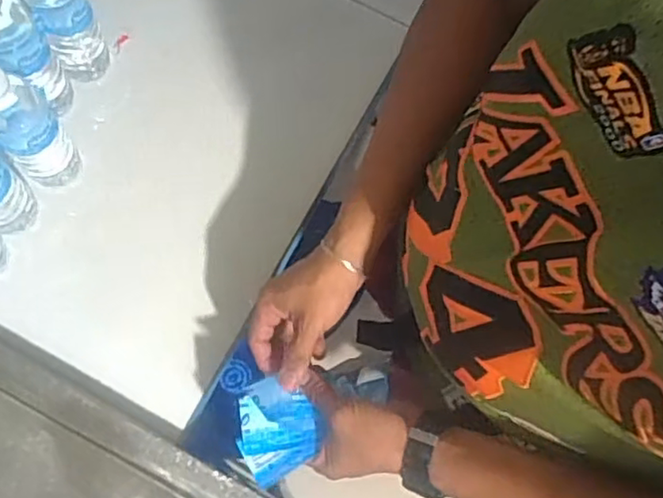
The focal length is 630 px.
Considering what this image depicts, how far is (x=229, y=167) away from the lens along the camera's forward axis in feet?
2.599

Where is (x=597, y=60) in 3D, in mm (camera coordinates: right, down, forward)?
(119, -85, 287)

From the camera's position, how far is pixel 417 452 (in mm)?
533

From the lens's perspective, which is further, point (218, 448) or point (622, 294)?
point (218, 448)

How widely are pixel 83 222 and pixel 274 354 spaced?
0.989 feet

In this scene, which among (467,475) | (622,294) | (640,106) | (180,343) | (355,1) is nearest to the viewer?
(640,106)

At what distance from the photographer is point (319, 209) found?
745 millimetres

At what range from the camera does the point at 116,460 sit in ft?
2.036

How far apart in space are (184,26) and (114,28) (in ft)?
0.301

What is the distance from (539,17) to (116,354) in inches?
23.44

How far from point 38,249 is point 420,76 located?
47.7 cm

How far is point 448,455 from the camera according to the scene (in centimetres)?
52.2

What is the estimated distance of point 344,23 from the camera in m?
0.837

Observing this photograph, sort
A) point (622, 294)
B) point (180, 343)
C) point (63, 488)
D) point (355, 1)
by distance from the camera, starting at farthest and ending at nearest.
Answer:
1. point (355, 1)
2. point (180, 343)
3. point (63, 488)
4. point (622, 294)

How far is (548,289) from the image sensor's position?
355 mm

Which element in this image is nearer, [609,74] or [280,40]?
[609,74]

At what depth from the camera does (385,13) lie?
836 mm

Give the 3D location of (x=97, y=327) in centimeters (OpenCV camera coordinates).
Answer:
(-27.7, 9.2, 73.0)

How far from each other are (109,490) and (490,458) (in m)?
0.363

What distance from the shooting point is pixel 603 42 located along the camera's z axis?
0.281 m

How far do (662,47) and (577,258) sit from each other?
11.4 centimetres

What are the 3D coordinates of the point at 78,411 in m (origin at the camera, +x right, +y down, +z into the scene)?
(-0.255, 0.162, 0.627)

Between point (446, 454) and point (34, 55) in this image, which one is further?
point (34, 55)
